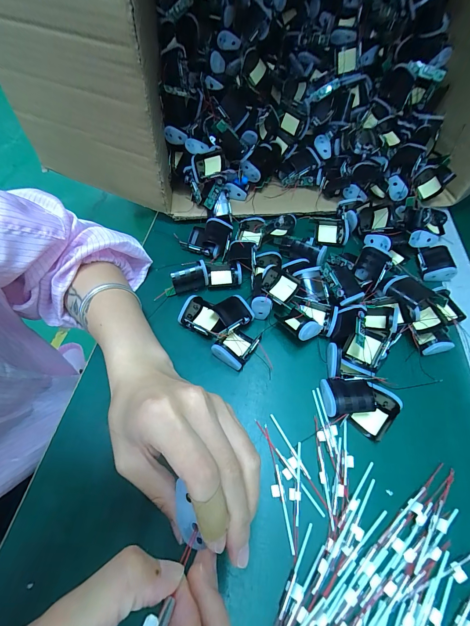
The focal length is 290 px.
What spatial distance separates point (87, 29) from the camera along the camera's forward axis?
0.865 feet

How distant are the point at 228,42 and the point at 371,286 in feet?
1.332

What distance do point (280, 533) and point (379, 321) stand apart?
22.7 cm

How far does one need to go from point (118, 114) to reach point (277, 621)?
1.536ft

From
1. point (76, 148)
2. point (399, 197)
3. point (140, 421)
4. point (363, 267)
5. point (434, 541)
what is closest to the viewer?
point (140, 421)

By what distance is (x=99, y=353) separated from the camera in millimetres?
290

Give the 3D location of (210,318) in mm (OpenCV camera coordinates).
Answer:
(-28, 6, 324)

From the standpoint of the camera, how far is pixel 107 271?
30.4 centimetres

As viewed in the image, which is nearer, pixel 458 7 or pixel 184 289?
pixel 184 289

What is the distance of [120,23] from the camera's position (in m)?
0.249

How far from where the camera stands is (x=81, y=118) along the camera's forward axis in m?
0.342

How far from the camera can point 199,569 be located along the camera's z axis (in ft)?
0.454

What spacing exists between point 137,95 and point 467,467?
0.465m

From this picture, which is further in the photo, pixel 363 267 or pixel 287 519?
pixel 363 267

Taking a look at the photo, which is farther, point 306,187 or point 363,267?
point 306,187

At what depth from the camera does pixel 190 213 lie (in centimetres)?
40.8

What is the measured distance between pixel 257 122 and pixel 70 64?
226mm

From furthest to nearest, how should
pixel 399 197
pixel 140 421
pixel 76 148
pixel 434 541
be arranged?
pixel 399 197, pixel 76 148, pixel 434 541, pixel 140 421

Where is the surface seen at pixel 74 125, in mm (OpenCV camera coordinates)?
(-197, -231, 354)

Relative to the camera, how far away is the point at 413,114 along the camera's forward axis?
0.455 m

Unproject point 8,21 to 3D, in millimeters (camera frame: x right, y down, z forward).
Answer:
(-228, -293, 290)

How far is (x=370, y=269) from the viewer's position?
34.2 cm

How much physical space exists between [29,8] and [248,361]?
0.397 meters
